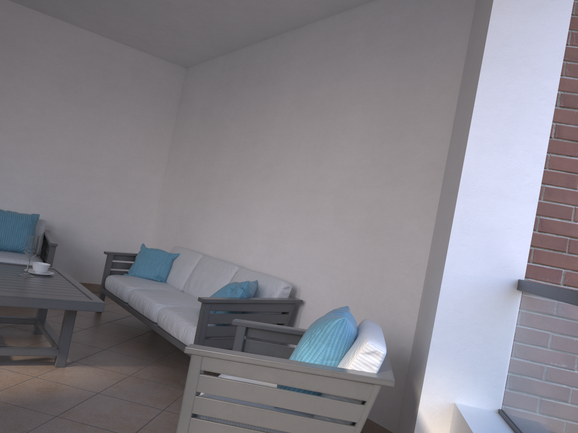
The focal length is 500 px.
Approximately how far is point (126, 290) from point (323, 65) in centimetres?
254

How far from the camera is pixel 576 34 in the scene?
229 centimetres

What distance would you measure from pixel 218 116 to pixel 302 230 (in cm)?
209

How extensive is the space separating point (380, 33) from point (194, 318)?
2.39m

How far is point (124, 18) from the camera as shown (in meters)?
5.00

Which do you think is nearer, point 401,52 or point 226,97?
point 401,52

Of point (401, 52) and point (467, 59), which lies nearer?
point (467, 59)

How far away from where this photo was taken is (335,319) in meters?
2.03

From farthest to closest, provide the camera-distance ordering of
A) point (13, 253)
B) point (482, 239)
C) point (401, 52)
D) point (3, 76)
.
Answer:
1. point (3, 76)
2. point (13, 253)
3. point (401, 52)
4. point (482, 239)

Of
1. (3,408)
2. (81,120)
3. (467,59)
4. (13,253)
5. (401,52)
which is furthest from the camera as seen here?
(81,120)

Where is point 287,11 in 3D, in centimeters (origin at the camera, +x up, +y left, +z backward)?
(169, 2, -412)

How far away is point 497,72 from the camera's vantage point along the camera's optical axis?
2325 millimetres

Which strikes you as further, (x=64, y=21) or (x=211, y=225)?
(x=64, y=21)

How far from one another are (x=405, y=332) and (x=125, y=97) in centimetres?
444

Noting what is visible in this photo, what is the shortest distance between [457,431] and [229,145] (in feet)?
11.8

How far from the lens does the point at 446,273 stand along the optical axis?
2.30m

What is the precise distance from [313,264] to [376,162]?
887 mm

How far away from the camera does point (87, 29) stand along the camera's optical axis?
553cm

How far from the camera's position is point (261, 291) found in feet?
12.2

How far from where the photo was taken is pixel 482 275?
2.28m

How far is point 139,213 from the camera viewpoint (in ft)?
20.0

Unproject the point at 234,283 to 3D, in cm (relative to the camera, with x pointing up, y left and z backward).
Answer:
(-48, 38, -353)

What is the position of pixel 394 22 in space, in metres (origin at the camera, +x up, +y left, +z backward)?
(1.34, -0.73, -3.45)
